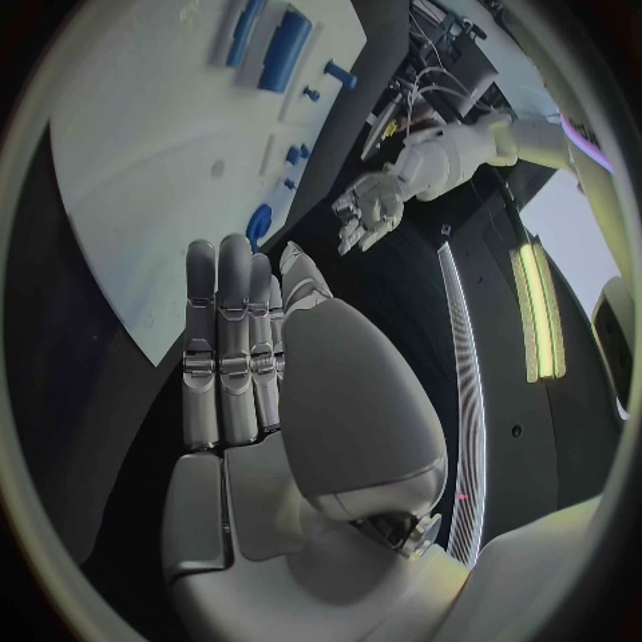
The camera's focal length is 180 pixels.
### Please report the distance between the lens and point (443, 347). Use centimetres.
164.9

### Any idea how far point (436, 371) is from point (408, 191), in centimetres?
158.3

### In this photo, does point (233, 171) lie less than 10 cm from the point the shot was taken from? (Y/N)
N

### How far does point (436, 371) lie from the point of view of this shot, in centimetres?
142.9

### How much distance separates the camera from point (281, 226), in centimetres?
45.0

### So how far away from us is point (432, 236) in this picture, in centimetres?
264.5

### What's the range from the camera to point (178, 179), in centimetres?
10.5

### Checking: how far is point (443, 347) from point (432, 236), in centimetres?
186.1

